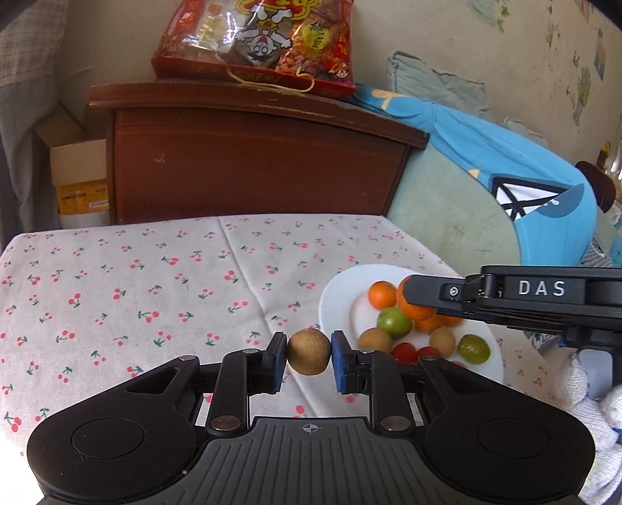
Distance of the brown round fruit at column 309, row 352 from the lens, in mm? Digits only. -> 129
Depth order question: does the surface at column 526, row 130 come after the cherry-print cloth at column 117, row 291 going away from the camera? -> yep
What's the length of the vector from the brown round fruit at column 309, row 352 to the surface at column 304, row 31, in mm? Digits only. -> 546
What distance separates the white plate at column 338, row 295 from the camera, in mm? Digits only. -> 277
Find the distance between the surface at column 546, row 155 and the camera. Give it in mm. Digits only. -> 254
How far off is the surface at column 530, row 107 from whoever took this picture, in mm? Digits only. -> 909
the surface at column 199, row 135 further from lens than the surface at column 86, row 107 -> nope
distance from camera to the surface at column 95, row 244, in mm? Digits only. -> 252
